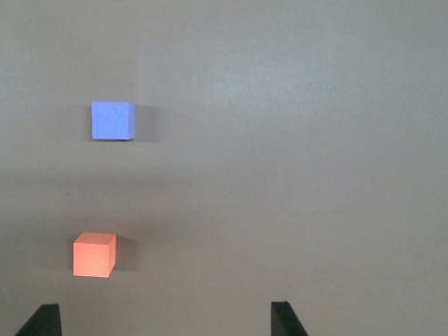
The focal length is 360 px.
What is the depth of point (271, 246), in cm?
67.0
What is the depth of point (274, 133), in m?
0.64
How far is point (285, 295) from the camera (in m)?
0.69
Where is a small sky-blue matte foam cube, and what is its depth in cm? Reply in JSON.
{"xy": [112, 117], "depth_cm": 57.9}
